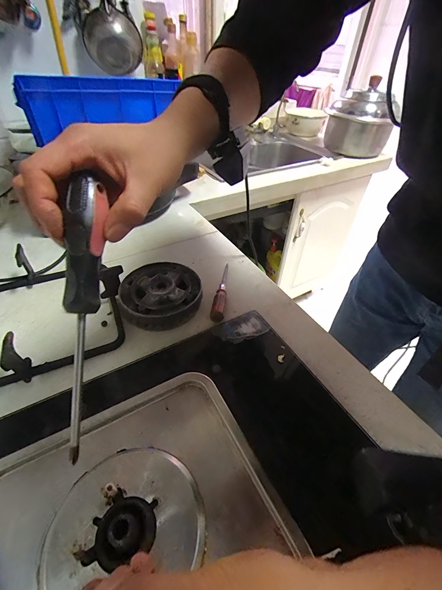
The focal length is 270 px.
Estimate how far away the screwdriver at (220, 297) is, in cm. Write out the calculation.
Edges: (225, 264), (217, 323)
Actual span across the line of sight ~ 10.2 cm
Span in pixels = sqrt((225 - 217)**2 + (323 - 264)**2) = 60 px
Distance from the camera = focal length * actual span / span in pixels = 270 * 10.2 / 60 = 45.9 cm
